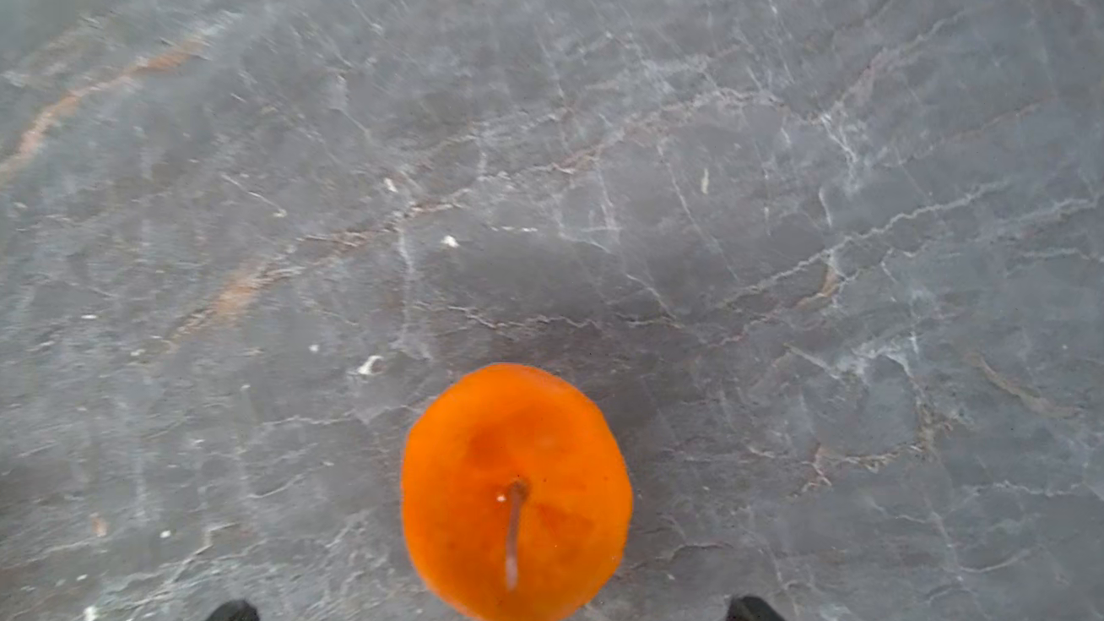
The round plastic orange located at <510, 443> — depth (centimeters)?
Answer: Roughly 13.5 cm from the viewpoint.
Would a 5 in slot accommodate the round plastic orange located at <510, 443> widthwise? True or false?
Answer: true
